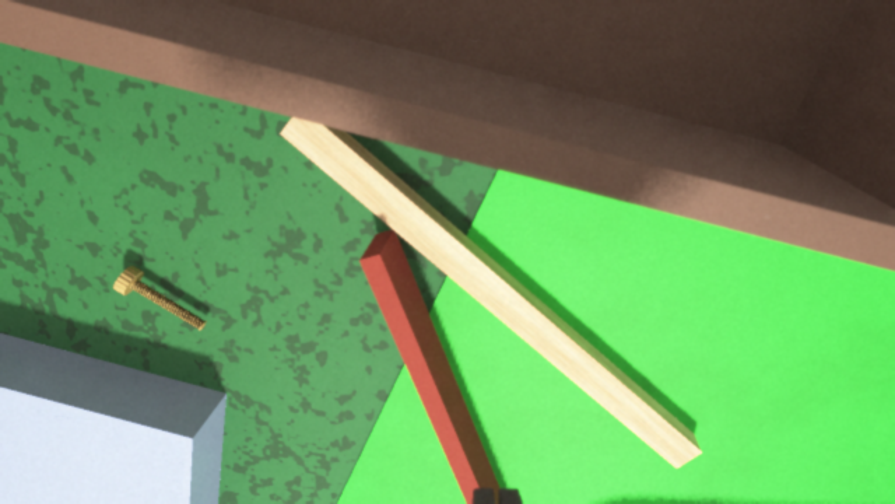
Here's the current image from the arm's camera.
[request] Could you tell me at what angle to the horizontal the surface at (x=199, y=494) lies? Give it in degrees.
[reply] 90
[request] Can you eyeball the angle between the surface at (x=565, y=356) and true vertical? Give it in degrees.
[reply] 90
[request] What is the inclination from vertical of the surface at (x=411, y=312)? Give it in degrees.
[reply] 2
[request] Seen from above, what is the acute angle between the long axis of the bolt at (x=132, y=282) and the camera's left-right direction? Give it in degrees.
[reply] 34
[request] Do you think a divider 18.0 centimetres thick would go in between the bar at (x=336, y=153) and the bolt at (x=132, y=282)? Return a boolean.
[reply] false
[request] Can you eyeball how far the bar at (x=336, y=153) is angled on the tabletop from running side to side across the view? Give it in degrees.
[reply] 41
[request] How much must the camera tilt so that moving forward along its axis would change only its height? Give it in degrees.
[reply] 25
